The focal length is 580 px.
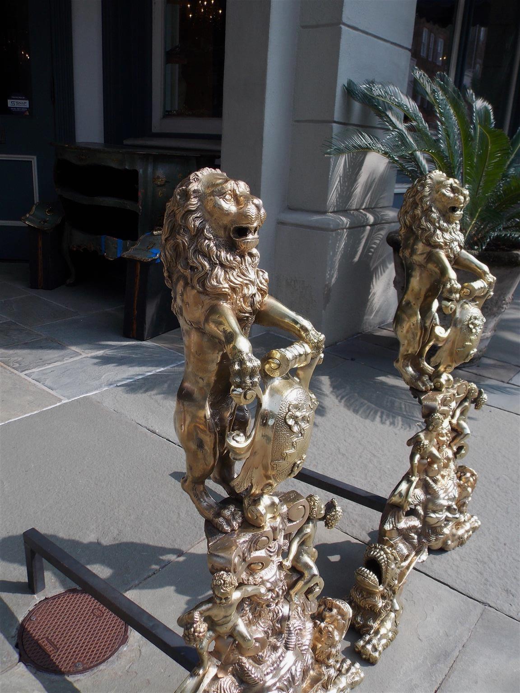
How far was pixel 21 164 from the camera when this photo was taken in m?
6.32

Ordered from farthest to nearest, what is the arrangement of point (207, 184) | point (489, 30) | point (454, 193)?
point (489, 30), point (454, 193), point (207, 184)

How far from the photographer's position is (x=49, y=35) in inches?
234

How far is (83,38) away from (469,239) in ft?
14.6

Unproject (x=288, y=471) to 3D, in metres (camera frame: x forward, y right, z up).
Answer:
(1.50, 0.07, -0.32)

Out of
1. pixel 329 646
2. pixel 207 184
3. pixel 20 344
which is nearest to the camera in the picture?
pixel 207 184

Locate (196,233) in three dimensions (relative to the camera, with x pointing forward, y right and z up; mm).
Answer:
(1395, -152, 269)

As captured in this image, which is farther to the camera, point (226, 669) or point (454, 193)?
point (454, 193)

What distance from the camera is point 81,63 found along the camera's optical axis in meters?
6.12

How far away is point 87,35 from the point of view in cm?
605

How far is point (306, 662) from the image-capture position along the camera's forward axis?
1623 millimetres

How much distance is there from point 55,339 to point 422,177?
3237 millimetres

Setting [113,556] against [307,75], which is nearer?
[113,556]

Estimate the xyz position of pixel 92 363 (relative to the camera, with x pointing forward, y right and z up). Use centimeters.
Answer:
(411, -118, -12)

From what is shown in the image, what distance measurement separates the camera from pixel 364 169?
482 cm

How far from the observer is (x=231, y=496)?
1.61 metres

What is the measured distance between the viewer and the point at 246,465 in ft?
4.82

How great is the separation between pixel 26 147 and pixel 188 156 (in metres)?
2.40

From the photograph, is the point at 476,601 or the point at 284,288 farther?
the point at 284,288

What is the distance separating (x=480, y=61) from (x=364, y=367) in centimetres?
575

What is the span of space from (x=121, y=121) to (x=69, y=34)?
0.94 metres

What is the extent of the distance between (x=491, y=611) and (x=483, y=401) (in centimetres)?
77

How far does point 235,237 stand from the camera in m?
1.41
